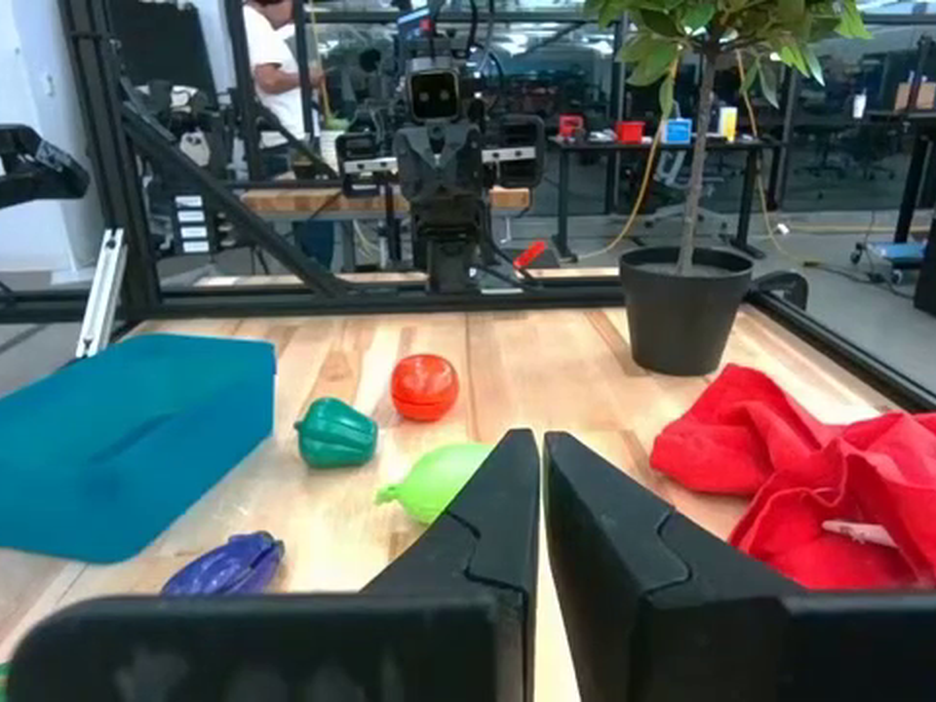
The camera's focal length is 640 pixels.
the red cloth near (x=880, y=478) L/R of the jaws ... Right
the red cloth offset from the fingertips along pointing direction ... 168 mm
